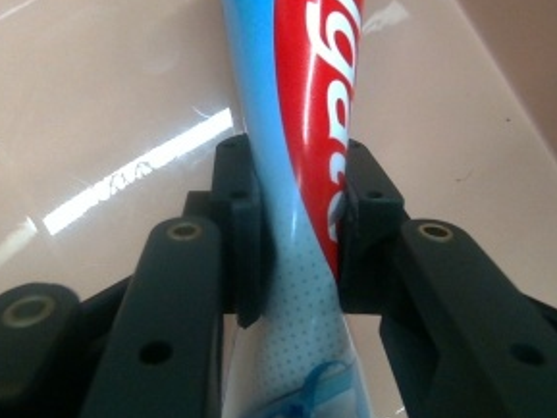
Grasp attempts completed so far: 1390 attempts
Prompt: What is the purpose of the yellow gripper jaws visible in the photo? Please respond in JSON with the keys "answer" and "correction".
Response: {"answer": "They are holding an item between them.", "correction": "The gripper jaws are black or dark grey, not yellow."}

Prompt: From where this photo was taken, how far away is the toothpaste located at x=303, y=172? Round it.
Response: Around 9 cm.

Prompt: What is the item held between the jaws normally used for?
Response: Cleaning teeth

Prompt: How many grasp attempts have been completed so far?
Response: A total of 1390 grasp attempts have been completed so far.

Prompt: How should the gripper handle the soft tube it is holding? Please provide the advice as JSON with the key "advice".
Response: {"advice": "Grip the tube gently but securely, and avoid squeezing hard so that the contents are not forced out."}

